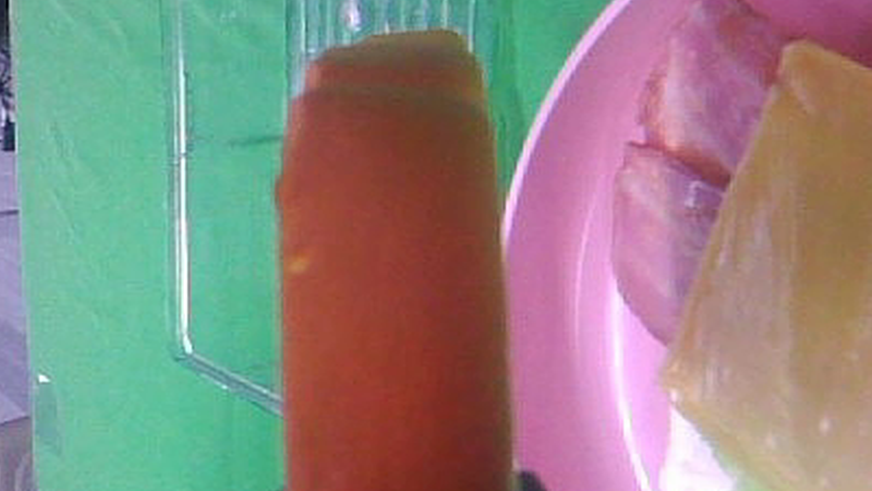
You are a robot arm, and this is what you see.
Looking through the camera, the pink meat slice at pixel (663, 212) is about 262 millimetres away.
